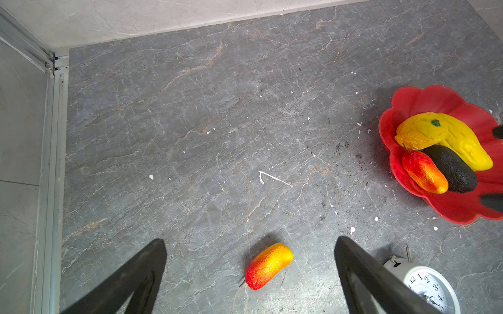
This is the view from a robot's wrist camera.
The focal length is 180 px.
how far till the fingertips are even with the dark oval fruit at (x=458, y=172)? 8.0 inches.
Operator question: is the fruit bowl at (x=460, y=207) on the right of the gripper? Yes.
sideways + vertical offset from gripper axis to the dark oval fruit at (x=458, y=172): Right 15.0 inches and down 3.5 inches.
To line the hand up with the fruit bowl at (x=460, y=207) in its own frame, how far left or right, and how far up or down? Right 14.7 inches and down 5.4 inches.
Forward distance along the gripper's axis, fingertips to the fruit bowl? 6.7 inches.
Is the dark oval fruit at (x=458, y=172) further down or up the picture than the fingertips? Up.
